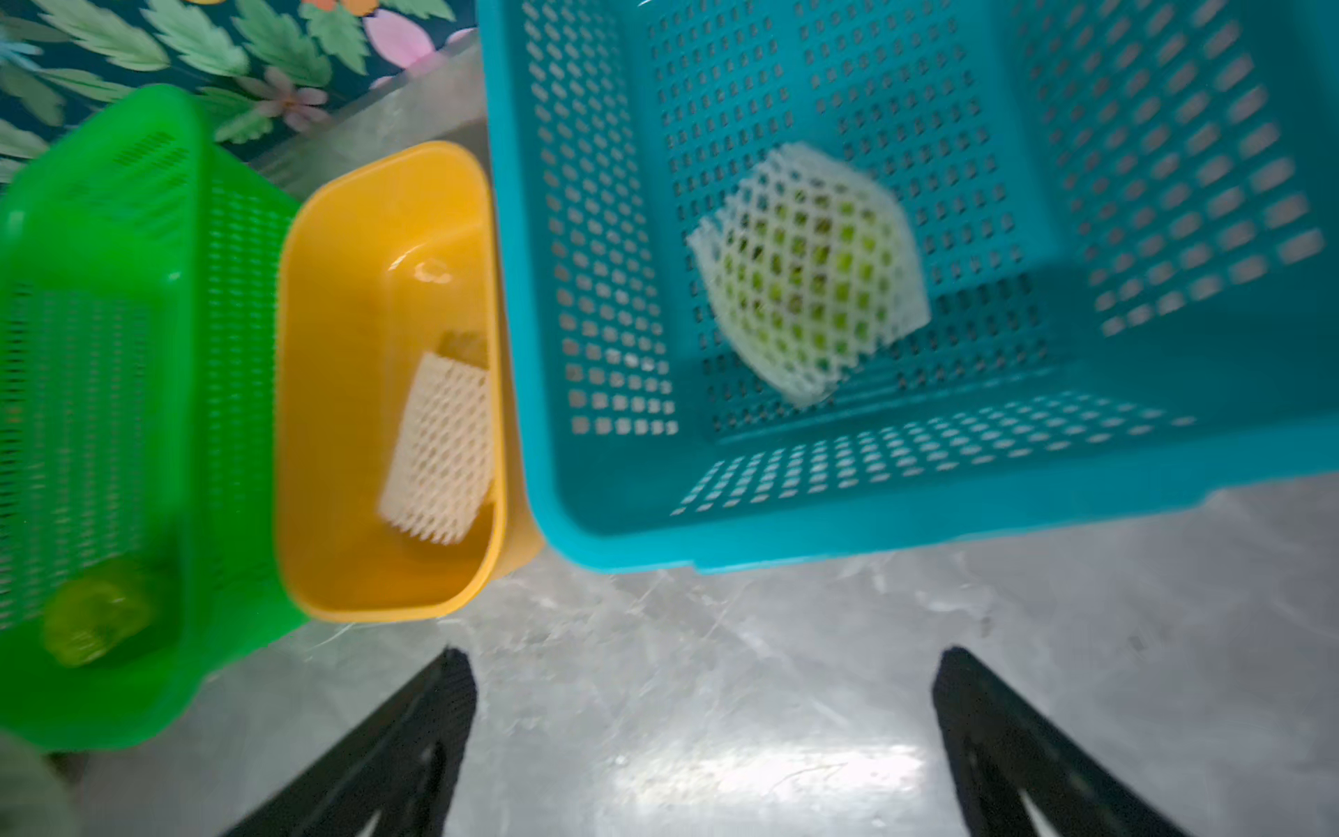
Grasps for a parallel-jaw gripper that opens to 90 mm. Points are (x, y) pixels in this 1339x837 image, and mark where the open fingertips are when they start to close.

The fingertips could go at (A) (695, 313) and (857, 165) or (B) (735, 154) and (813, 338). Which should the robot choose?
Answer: A

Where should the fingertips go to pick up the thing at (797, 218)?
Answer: [[701, 316], [870, 173]]

